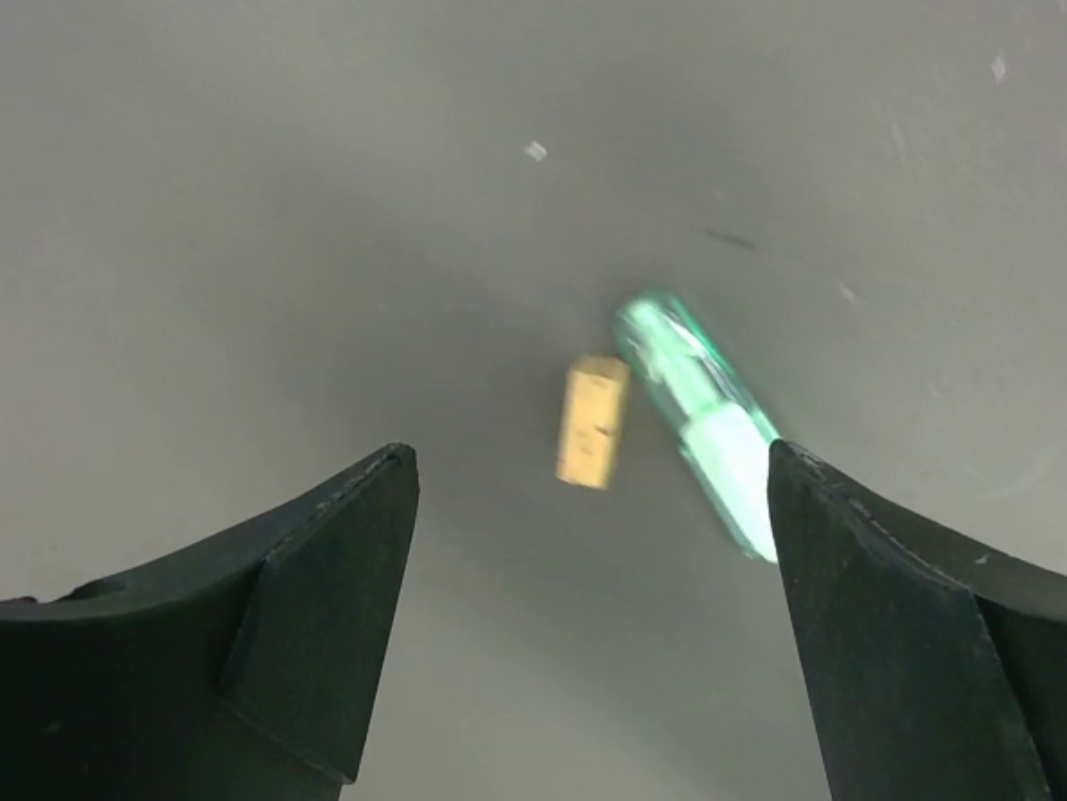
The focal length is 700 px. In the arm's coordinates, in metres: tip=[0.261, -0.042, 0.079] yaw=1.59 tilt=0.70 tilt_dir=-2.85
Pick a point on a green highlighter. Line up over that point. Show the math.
Green highlighter: pixel (701, 424)
Where the gripper would land: (634, 399)
Gap right in the picture ≈ 0.020 m
Gap up in the picture ≈ -0.005 m
Picture right, in the arm's axes = (cos(yaw), sin(yaw)) = (cos(1.59), sin(1.59)) = (-0.019, 1.000)
Picture up, in the arm's axes = (-sin(yaw), cos(yaw)) = (-1.000, -0.019)
Move = gap right × picture right + gap up × picture up = 0.020 × (-0.019, 1.000) + (-0.005) × (-1.000, -0.019) = (0.005, 0.020) m
Target = tip + move = (0.261, -0.042) + (0.005, 0.020) = (0.266, -0.022) m
Distance to move = √(0.005² + 0.020²) = 0.021 m
Lined up before the move (within 0.02 m)? 0.021 ≥ 0.02, so no
